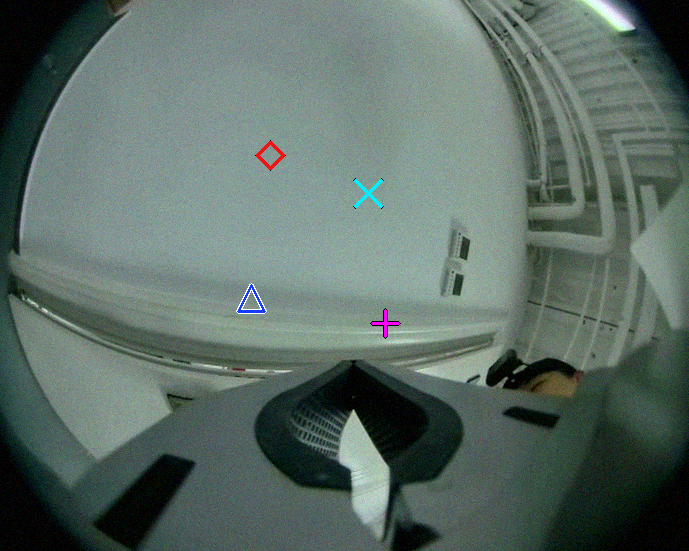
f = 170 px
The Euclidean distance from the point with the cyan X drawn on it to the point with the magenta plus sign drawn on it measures 27.9cm.
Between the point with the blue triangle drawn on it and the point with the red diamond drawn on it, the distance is 25.0cm.
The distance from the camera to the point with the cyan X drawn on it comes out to 31.9cm.
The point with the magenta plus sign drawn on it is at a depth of 36.1cm.
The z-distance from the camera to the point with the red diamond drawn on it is 24.6cm.
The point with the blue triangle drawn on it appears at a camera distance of 26.9cm.
